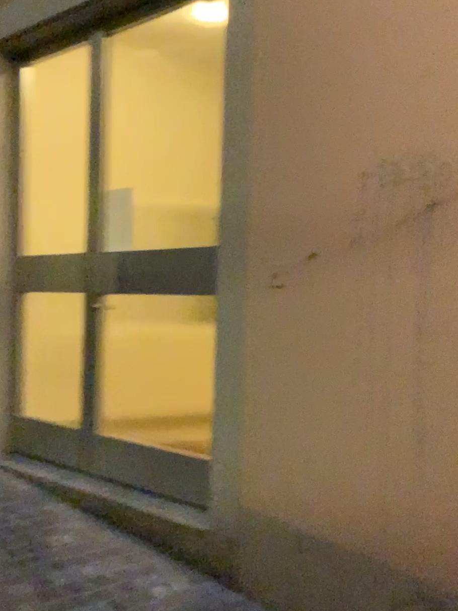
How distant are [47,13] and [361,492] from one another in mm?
2914

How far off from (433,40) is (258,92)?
68 cm

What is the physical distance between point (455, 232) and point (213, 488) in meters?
1.24

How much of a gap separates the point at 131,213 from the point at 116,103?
554mm

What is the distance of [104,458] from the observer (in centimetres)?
385

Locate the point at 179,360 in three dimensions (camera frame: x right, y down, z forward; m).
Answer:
(-0.22, 0.24, 3.52)

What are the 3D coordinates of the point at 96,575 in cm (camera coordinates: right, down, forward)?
(-49, 99, 291)

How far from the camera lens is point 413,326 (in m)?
2.42

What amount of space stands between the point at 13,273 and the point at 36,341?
1.46 feet

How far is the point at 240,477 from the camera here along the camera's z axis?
286 cm

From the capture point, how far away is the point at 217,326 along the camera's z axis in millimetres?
2917

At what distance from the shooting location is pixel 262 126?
2.88 m

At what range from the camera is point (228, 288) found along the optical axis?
2906 millimetres

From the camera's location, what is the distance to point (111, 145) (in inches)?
155

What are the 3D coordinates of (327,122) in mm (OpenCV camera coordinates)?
(322, -599, 2679)

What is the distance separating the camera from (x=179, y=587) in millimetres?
2898

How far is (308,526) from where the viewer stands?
268 centimetres
